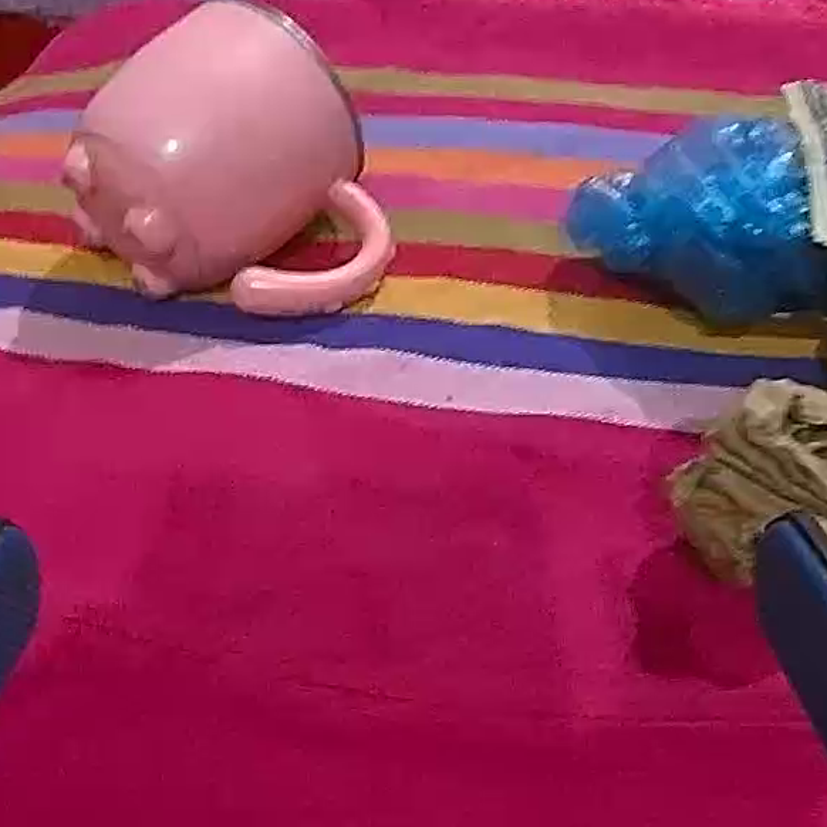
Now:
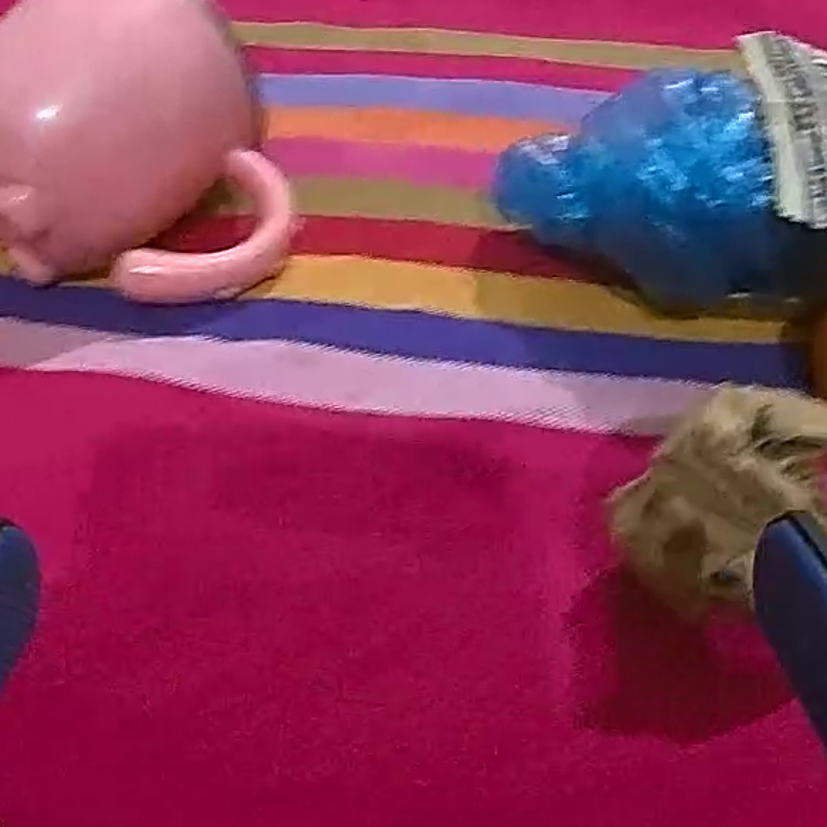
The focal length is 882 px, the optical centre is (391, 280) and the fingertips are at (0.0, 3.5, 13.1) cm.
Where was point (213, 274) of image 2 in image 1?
[321, 291]
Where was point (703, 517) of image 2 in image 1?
[744, 487]
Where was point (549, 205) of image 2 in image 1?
[615, 235]
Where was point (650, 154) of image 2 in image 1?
[703, 189]
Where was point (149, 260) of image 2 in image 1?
[264, 277]
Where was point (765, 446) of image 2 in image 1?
[798, 431]
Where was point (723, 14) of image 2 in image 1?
[770, 64]
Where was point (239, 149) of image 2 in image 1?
[341, 182]
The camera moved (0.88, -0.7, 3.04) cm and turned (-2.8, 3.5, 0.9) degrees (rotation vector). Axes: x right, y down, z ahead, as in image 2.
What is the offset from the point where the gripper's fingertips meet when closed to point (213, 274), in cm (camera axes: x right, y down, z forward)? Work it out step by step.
Match in image 1: (321, 291)
Lens distortion: small
Without the rotation = (321, 291) rotated by (2.8, -3.5, -0.9) degrees = (266, 249)
Parallax in x = 266 − 213 = 53 px
Pixels from centre = 266 − 391 = -125 px
Depth = (focal length × move right − pixels from centre × move ahead) ÷ parallax = (882 × 0.88 − (-125) × 3.04) ÷ 53 = (776.16 − (-380)) ÷ 53 = 1156.16 ÷ 53 = 21.8 cm
Right of the camera = (x − centre x) × depth ÷ focal length = (213 − 391) × 21.8 ÷ 882 = -4.4 cm
Down from the camera = (y − centre y) × depth ÷ focal length = (274 − 280) × 21.8 ÷ 882 = -0.1 cm
Offset = (right, down, depth) − fingertips = (-4.4, -0.1, 21.8) − (0.0, 3.5, 13.1) = (-4.4, -3.6, 8.7) cm
Between the fingers? no
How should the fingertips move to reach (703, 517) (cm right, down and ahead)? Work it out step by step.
Match in image 1: (744, 487)
Lens distortion: noticeable, but triangulation still works here
Without the rotation = (744, 487) rotated by (2.8, -3.5, -0.9) degrees = (683, 433)
Parallax in y = 433 − 517 = -84 px
Pixels from centre = 433 − 280 = 153 px
Depth = (focal length × move down − pixels from centre × move ahead) ÷ parallax = (882 × (-0.7) − 153 × 3.04) ÷ (-84) = (-617.4 − 465.12) ÷ (-84) = -1082.52 ÷ (-84) = 12.9 cm
Right of the camera ≈ 4.9 cm
Down from the camera ≈ 3.7 cm
Offset = (right, down, depth) − fingertips = (4.9, 3.7, 12.9) − (0.0, 3.5, 13.1) = (4.9, 0.2, -0.2) cm
Between the fingers? maybe
